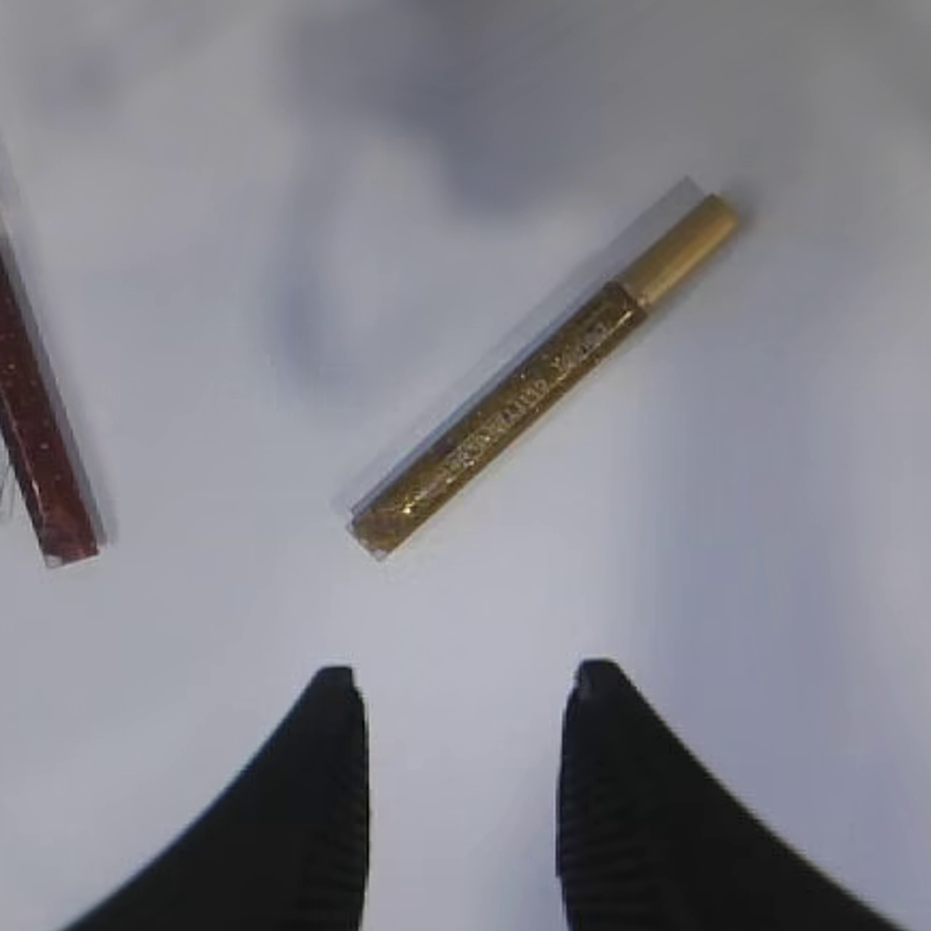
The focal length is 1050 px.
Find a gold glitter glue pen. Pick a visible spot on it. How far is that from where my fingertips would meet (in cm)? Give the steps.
Where the fingertips would meet: at (457, 695), depth ≈ 12.1 cm
Gold glitter glue pen: at (618, 309), depth ≈ 27.1 cm
Forward = object depth - fingertip depth = 27.1 - 12.1 = 15.0 cm
Right of the fingertips ≈ 4.0 cm
Down from the fingertips ≈ -6.8 cm
Total distance = √(forward² + right² + down²) = √(15.0² + 4.0² + (-6.8)²) = 16.9 cm
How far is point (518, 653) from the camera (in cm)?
30.3
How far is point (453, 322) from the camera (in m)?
0.28
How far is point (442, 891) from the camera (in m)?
0.32
